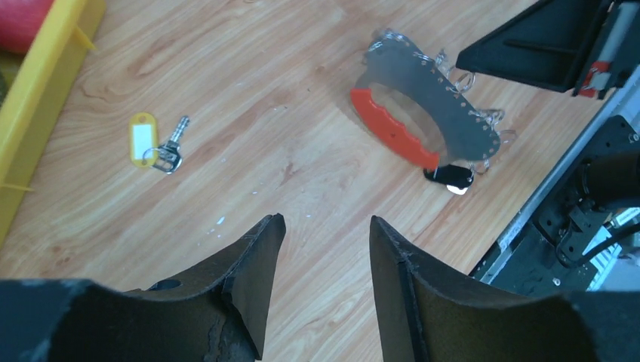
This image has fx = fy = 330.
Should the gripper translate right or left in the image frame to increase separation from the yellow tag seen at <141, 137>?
Right.

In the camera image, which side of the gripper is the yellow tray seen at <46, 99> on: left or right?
Left.

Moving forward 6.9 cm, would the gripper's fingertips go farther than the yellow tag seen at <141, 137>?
No.

